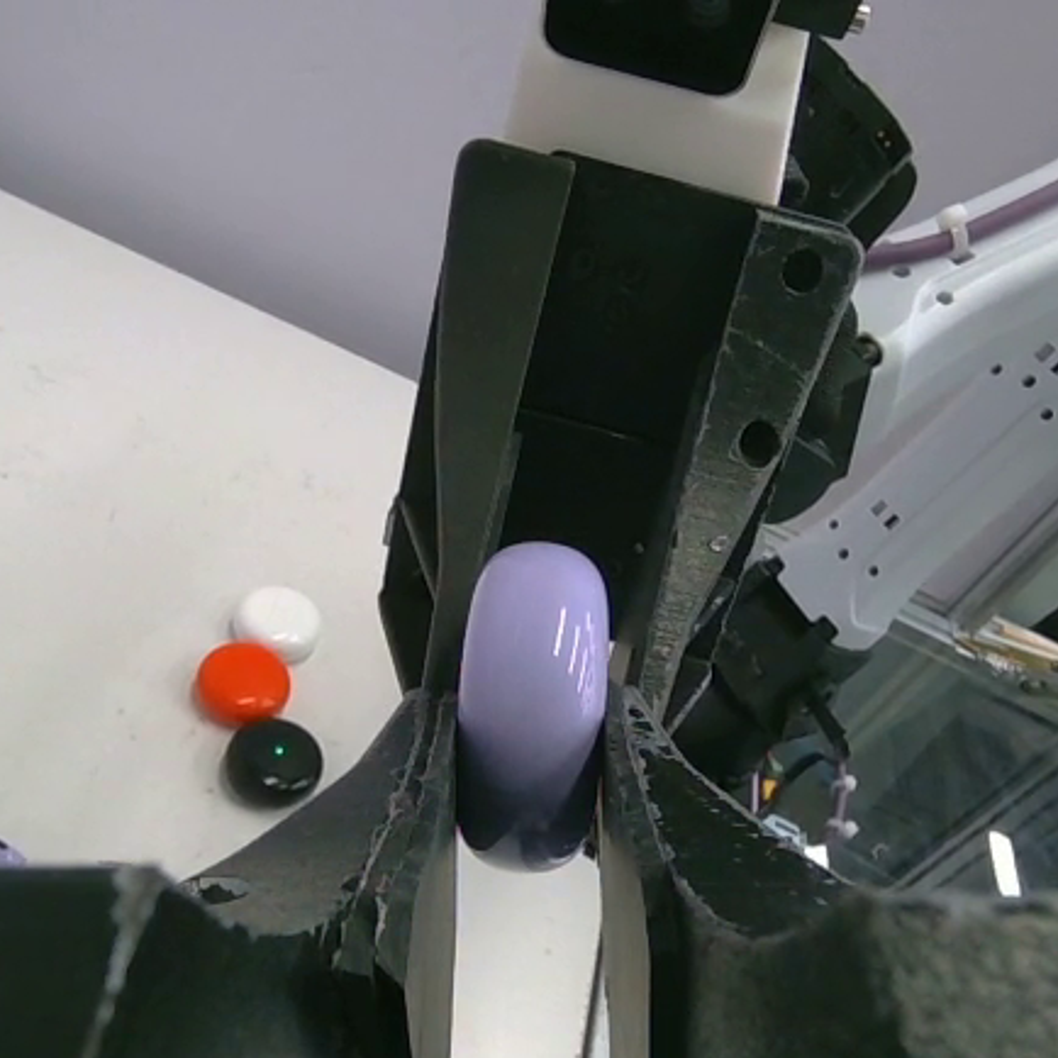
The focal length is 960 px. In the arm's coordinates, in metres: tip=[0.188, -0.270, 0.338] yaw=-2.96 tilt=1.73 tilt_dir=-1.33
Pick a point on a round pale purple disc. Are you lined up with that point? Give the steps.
Round pale purple disc: pixel (535, 656)
Going straight down, the gripper lands at: (533, 710)
Error right in the image ≈ -0.008 m
Error up in the image ≈ -0.011 m (measured parallel to the ground, though from here the point appears above the landing spot)
Image right, in the arm's axes = (cos(yaw), sin(yaw)) = (cos(-2.96), sin(-2.96)) = (-0.984, -0.181)
Image up, in the arm's axes = (-sin(yaw), cos(yaw)) = (0.181, -0.984)
Move = error right × image right + error up × image up = -0.008 × (-0.984, -0.181) + (-0.011) × (0.181, -0.984) = (0.006, 0.012) m
Goal = tip + move = (0.188, -0.270) + (0.006, 0.012) = (0.194, -0.258) m
Length of the move = √(0.006² + 0.012²) = 0.013 m
Lined up (within 0.02 m)? 0.013 < 0.02, so yes
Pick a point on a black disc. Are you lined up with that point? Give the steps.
Black disc: pixel (274, 761)
Going straight down, the gripper lands at: (533, 710)
Error right in the image ≈ -0.029 m
Error up in the image ≈ 0.203 m (measured parallel to the ground, though from here the point appears below the landing spot)
Image right, in the arm's axes = (cos(yaw), sin(yaw)) = (cos(-2.96), sin(-2.96)) = (-0.984, -0.181)
Image up, in the arm's axes = (-sin(yaw), cos(yaw)) = (0.181, -0.984)
Move = error right × image right + error up × image up = -0.029 × (-0.984, -0.181) + 0.203 × (0.181, -0.984) = (0.065, -0.195) m
Goal = tip + move = (0.188, -0.270) + (0.065, -0.195) = (0.253, -0.465) m
Length of the move = √(0.065² + (-0.195)²) = 0.206 m
Lined up (within 0.02 m)? 0.206 ≥ 0.02, so no
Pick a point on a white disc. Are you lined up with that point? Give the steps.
White disc: pixel (279, 620)
Going straight down, the gripper lands at: (533, 710)
Error right in the image ≈ -0.047 m
Error up in the image ≈ 0.296 m
Image right, in the arm's axes = (cos(yaw), sin(yaw)) = (cos(-2.96), sin(-2.96)) = (-0.984, -0.181)
Image up, in the arm's axes = (-sin(yaw), cos(yaw)) = (0.181, -0.984)
Move = error right × image right + error up × image up = -0.047 × (-0.984, -0.181) + 0.296 × (0.181, -0.984) = (0.100, -0.283) m
Goal = tip + move = (0.188, -0.270) + (0.100, -0.283) = (0.288, -0.553) m
Length of the move = √(0.100² + (-0.283)²) = 0.300 m
Lined up (within 0.02 m)? 0.300 ≥ 0.02, so no
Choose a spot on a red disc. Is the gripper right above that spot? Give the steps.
Red disc: pixel (242, 681)
Going straight down, the gripper lands at: (533, 710)
Error right in the image ≈ -0.056 m
Error up in the image ≈ 0.246 m
Image right, in the arm's axes = (cos(yaw), sin(yaw)) = (cos(-2.96), sin(-2.96)) = (-0.984, -0.181)
Image up, in the arm's axes = (-sin(yaw), cos(yaw)) = (0.181, -0.984)
Move = error right × image right + error up × image up = -0.056 × (-0.984, -0.181) + 0.246 × (0.181, -0.984) = (0.100, -0.232) m
Goal = tip + move = (0.188, -0.270) + (0.100, -0.232) = (0.288, -0.502) m
Length of the move = √(0.100² + (-0.232)²) = 0.253 m
Lined up (within 0.02 m)? 0.253 ≥ 0.02, so no
